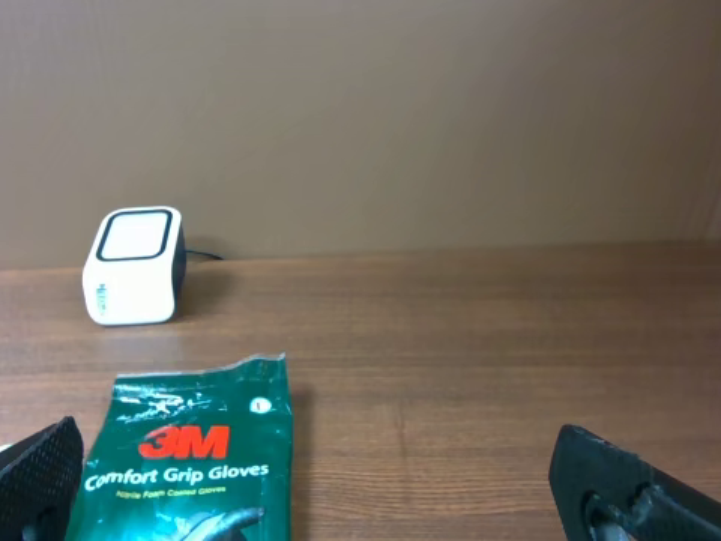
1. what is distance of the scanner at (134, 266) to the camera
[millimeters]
It's about 463 millimeters away.
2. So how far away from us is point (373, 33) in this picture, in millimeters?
Roughly 528 millimeters from the viewpoint.
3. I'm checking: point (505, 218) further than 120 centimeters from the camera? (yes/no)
no
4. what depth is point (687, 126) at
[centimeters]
That's 60.6 centimeters.
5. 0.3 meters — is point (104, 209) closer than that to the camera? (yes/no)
no
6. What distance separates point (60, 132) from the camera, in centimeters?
I'd estimate 53.7 centimeters.
